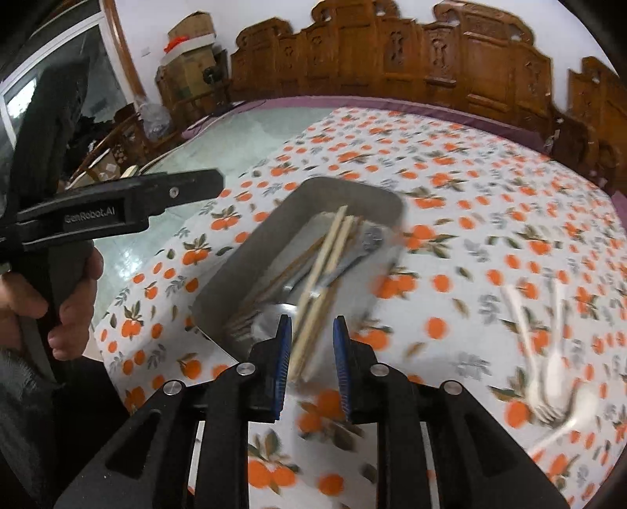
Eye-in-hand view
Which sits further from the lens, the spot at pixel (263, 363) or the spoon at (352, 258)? The more distant is the spoon at (352, 258).
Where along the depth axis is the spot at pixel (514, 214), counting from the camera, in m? Around 0.247 meters.
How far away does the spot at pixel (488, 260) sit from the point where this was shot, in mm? Somewhere near 216 millimeters.
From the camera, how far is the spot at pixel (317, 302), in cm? It's 21.8 centimeters away.
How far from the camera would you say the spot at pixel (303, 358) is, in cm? 19.2 centimeters.
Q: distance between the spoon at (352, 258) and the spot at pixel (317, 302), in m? Estimated: 0.063 meters.
